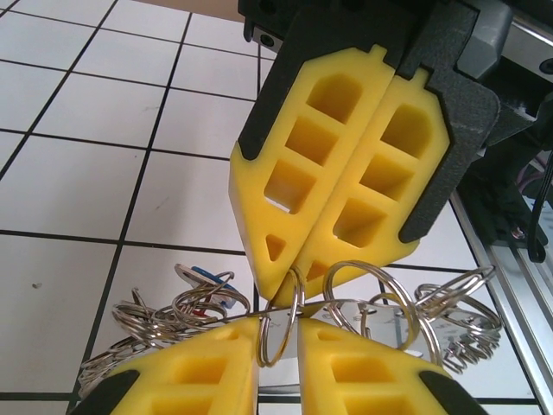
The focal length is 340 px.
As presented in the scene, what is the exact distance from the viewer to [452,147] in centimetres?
8.3

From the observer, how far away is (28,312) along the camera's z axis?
0.677ft

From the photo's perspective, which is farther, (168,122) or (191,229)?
(168,122)

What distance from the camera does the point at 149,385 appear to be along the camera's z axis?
61mm

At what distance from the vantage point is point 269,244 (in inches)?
3.44

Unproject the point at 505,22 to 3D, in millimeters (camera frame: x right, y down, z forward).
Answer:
(57, -46, 83)

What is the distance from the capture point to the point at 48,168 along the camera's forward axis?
0.274 metres

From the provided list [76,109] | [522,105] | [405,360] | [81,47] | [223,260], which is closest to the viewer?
[405,360]

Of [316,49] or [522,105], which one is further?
[522,105]

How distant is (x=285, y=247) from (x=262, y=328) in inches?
0.96

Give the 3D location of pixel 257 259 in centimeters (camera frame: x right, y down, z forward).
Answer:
(-0.4, 1.3, 8.6)

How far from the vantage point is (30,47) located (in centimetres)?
36.4

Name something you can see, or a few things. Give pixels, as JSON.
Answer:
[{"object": "blue-tagged key", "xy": [207, 276]}]

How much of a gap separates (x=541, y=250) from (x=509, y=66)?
0.908ft

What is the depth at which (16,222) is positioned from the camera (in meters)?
0.240

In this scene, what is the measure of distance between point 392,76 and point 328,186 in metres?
0.030

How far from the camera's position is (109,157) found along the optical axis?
0.962 ft

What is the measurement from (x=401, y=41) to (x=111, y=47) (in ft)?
1.348
